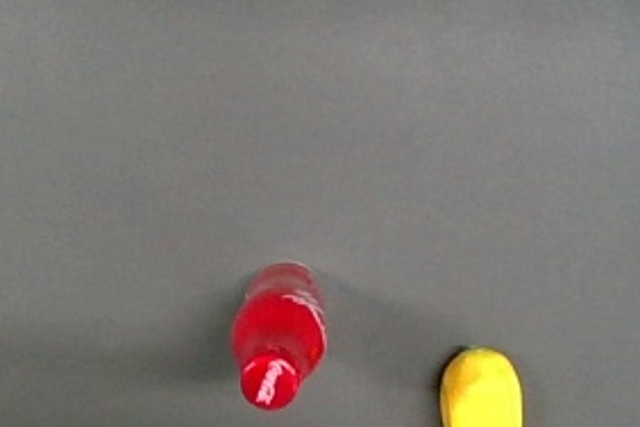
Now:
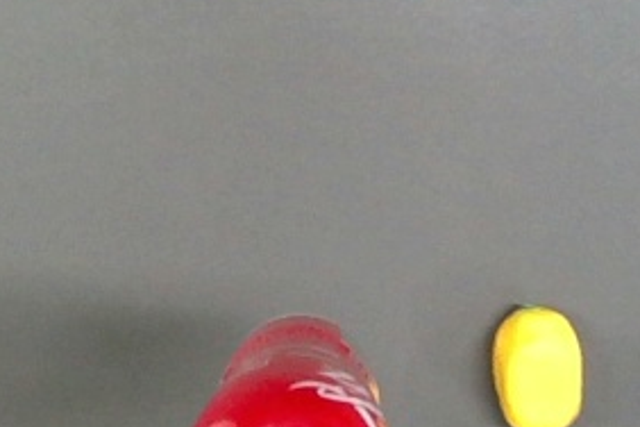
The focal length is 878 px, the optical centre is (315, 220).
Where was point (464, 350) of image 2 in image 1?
[413, 390]
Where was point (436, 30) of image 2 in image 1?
[385, 90]
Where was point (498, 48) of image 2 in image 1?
[442, 107]
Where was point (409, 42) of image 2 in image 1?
[360, 100]
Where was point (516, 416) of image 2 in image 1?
out of view
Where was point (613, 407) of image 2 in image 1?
out of view
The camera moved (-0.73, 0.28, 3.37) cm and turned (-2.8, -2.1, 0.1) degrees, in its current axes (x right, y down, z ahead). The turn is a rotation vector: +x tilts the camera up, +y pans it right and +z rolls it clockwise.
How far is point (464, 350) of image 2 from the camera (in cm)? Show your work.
Match in image 1: (413, 390)
Lens distortion: small
Without the rotation = (413, 390) rotated by (2.8, 2.1, -0.1) degrees = (445, 346)
Shift in x = 445 - 464 = -19 px
Pixels from centre = 445 - 315 = 130 px
Depth = (focal length · move right - pixels from centre · move ahead) / shift = (878 · (-0.73) - 130 · 3.37) / (-19) = (-640.94 - 438.1) / (-19) = -1079.04 / (-19) = 56.8 cm
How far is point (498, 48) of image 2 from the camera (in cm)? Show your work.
Match in image 1: (442, 107)
Lens distortion: small
Without the rotation = (442, 107) rotated by (2.8, 2.1, -0.1) degrees = (476, 62)
Shift in x = 476 - 498 = -22 px
Pixels from centre = 476 - 315 = 161 px
Depth = (focal length · move right - pixels from centre · move ahead) / shift = (878 · (-0.73) - 161 · 3.37) / (-22) = (-640.94 - 542.57) / (-22) = -1183.51 / (-22) = 53.8 cm
